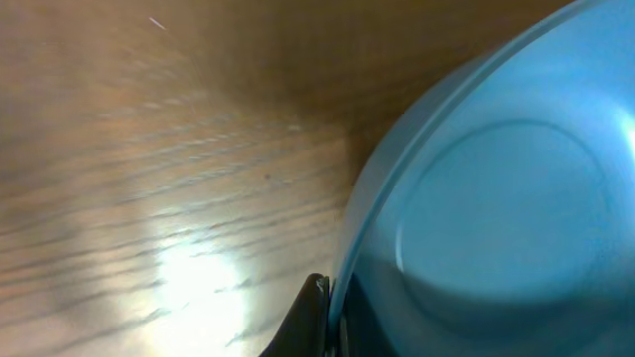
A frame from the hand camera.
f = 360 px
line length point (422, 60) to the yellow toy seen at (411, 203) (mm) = not visible
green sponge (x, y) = green sponge not visible
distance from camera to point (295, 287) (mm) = 166
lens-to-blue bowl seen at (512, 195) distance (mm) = 130
